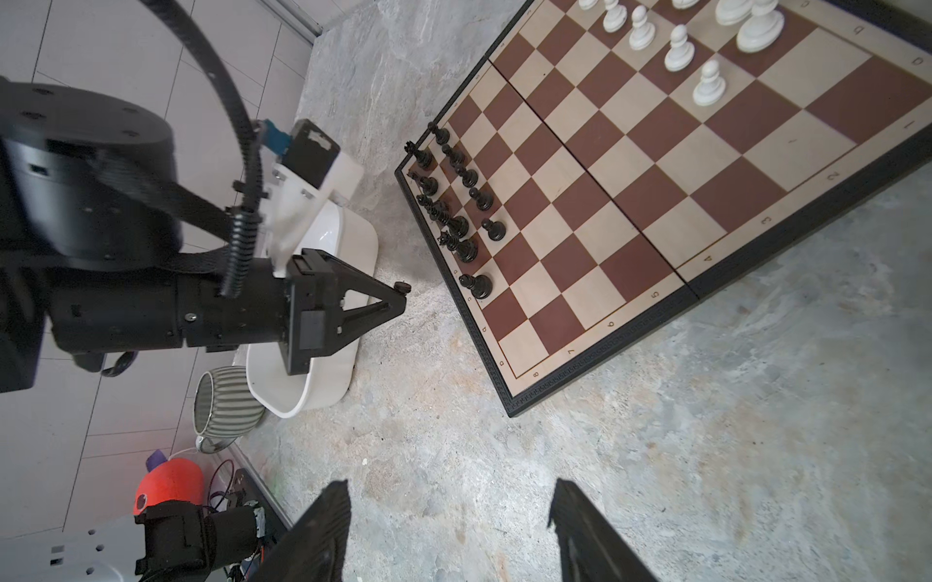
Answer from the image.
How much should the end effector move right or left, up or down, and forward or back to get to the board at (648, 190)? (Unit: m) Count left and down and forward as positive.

[-0.137, -0.058, +0.167]

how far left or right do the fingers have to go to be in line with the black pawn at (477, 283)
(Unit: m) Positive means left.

-0.027

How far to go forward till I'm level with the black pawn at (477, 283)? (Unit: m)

0.194

